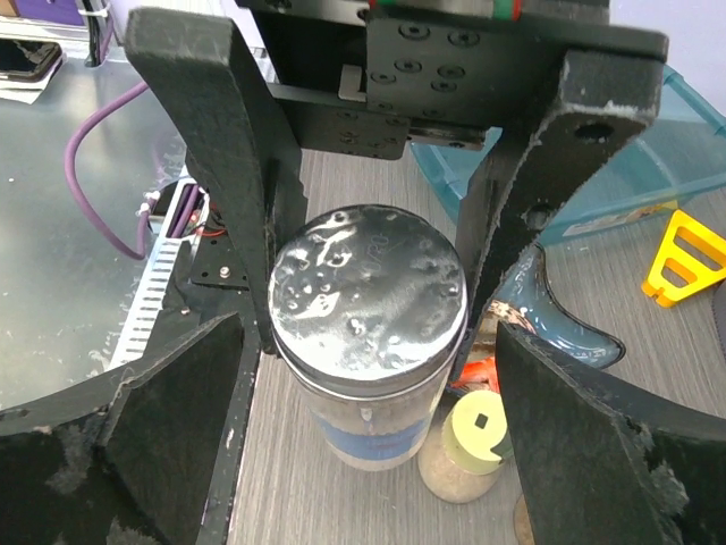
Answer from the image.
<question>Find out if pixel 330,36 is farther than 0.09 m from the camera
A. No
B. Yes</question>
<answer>B</answer>
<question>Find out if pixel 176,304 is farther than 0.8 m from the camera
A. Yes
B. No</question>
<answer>B</answer>
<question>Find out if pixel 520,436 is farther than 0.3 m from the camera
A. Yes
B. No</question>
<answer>B</answer>
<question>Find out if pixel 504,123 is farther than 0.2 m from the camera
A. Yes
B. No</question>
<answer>B</answer>
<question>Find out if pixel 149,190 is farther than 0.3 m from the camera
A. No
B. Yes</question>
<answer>B</answer>
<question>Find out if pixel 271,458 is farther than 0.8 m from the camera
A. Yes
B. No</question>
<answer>B</answer>
